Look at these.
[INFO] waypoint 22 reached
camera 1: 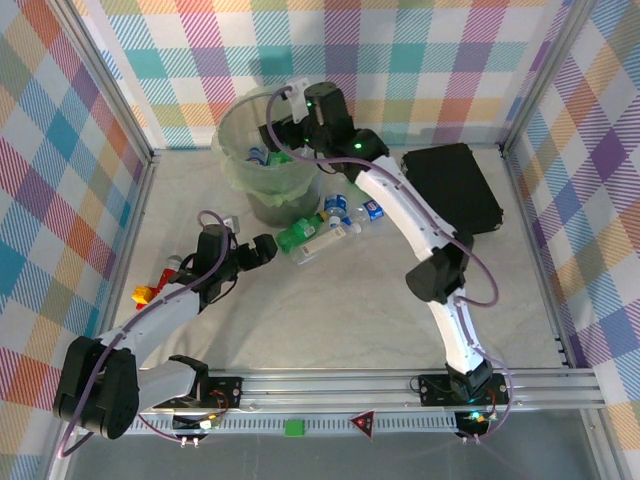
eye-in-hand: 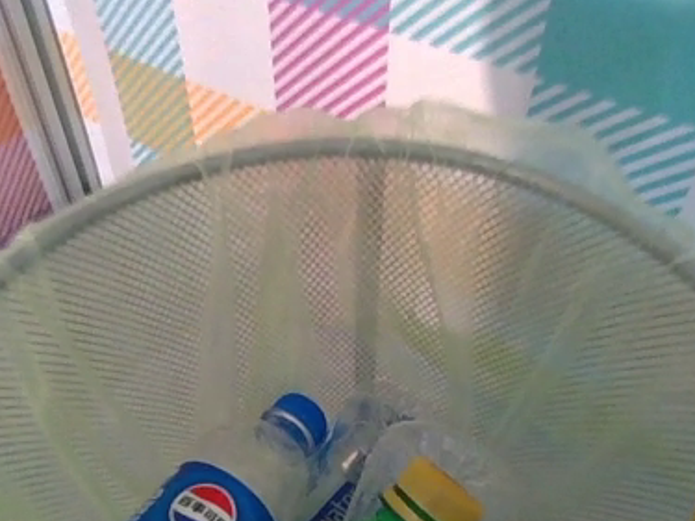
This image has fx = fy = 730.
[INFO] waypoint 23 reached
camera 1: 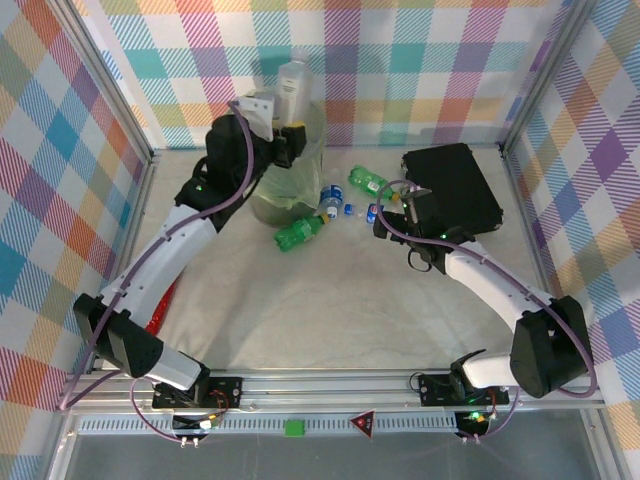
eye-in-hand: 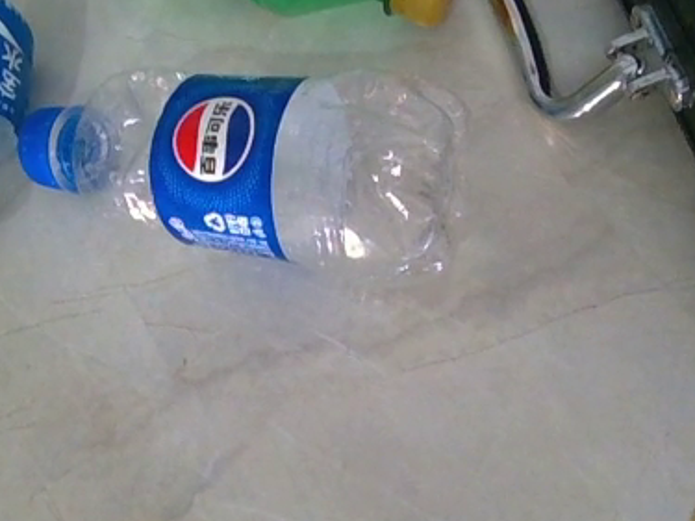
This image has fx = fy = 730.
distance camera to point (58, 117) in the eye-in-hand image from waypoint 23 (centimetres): 25.0
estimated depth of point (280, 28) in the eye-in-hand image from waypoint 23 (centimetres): 28.6
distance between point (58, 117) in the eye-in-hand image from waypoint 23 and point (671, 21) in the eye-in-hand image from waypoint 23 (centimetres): 19.8
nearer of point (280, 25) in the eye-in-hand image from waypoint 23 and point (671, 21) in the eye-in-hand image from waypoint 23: point (671, 21) in the eye-in-hand image from waypoint 23
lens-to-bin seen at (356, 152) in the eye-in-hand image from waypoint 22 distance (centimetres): 28.8
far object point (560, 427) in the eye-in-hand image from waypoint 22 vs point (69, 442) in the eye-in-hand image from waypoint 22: point (560, 427) in the eye-in-hand image from waypoint 22
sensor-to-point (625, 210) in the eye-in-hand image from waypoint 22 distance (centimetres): 25.5
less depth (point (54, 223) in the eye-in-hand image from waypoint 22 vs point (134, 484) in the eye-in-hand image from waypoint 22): point (54, 223) in the eye-in-hand image from waypoint 22
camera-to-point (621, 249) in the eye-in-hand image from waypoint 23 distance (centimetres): 23.6
